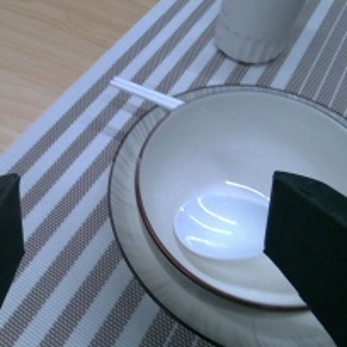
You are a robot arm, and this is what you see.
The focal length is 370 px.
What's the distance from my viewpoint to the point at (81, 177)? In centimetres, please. 25.4 cm
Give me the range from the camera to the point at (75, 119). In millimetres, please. 282 mm
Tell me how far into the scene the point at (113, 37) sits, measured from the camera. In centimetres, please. 34.2 cm
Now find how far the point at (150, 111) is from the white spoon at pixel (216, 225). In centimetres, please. 9.0 cm
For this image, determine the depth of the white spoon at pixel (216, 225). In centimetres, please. 21.3 cm
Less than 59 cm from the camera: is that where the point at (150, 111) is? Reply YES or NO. YES
